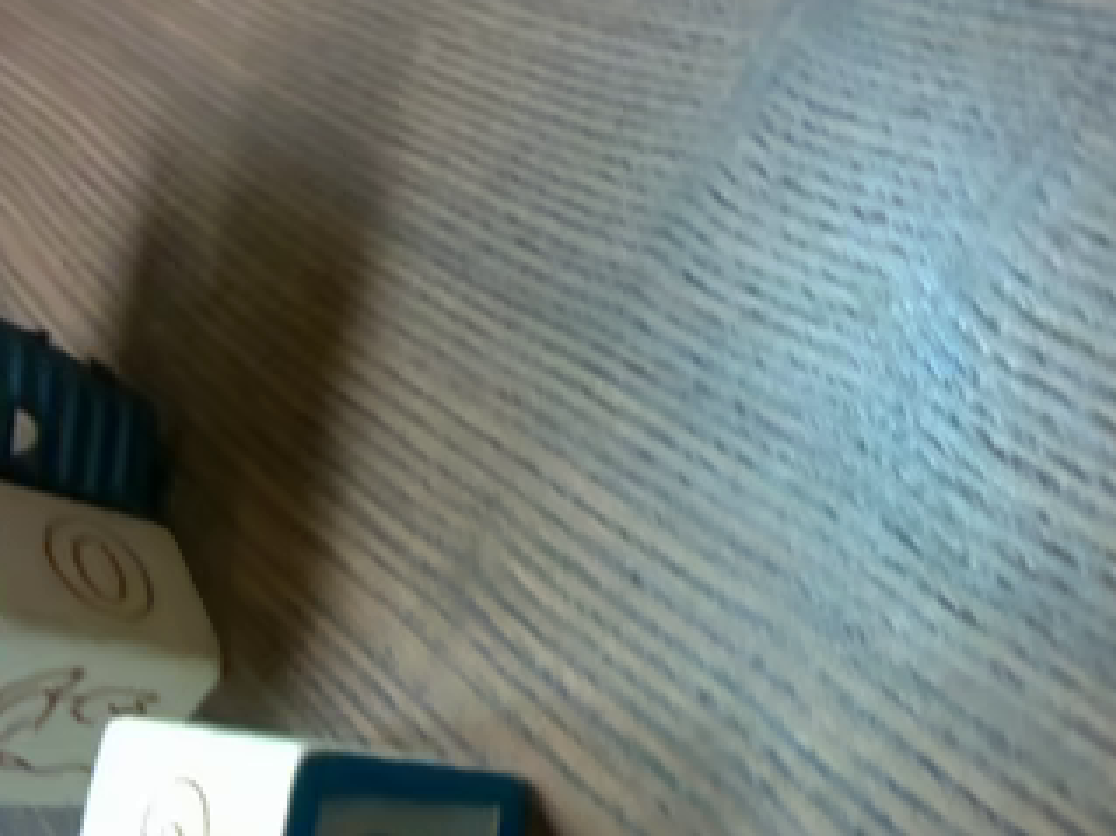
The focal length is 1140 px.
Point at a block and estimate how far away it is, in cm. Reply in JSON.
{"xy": [29, 631], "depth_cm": 12.8}
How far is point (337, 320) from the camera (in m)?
0.153
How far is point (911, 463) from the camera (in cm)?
10.2
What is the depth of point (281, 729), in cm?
14.0
